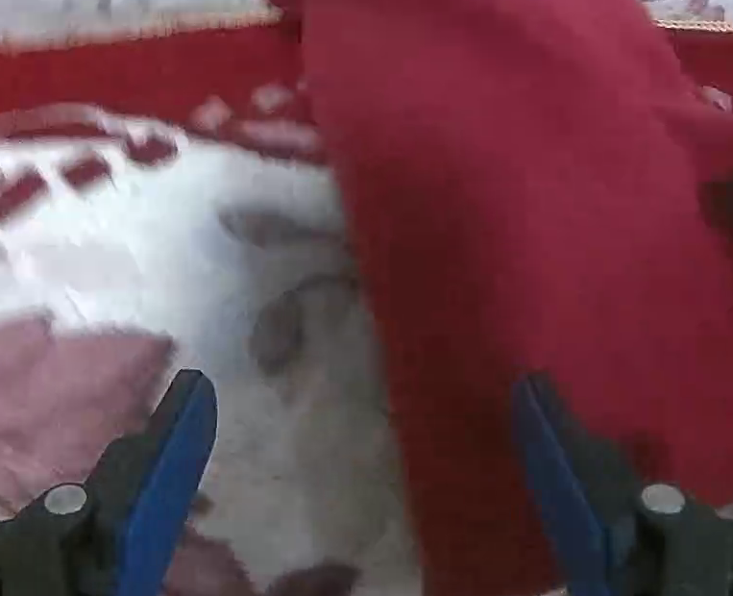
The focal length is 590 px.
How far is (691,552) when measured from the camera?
0.065m

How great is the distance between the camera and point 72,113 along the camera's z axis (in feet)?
0.825

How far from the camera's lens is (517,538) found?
0.434ft

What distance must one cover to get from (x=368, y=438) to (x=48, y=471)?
0.331ft

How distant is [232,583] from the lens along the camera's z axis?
151 mm

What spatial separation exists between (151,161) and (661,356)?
0.686 ft

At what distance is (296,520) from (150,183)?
0.147 meters

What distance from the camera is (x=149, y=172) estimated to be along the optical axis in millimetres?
233

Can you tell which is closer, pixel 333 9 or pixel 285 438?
pixel 285 438

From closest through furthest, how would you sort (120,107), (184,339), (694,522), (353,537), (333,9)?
(694,522) → (353,537) → (184,339) → (333,9) → (120,107)

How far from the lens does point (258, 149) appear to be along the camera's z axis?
0.813 ft

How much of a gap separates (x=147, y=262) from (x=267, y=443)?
82 mm

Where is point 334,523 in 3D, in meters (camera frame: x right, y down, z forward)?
(-0.009, 0.067, 0.165)

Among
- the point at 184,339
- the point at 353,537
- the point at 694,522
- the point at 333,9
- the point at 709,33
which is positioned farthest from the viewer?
the point at 709,33

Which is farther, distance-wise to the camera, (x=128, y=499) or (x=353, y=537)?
(x=353, y=537)

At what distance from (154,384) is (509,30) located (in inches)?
7.02

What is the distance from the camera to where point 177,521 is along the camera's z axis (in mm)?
91

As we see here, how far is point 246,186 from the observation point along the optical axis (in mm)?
233

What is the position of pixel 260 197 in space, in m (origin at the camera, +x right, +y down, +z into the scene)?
(-0.042, -0.040, 0.231)

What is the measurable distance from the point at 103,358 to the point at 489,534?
132 millimetres

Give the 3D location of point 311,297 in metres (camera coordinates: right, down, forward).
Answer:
(-0.019, 0.000, 0.207)

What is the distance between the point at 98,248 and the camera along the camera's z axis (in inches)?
8.15

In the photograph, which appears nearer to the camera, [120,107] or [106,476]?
[106,476]
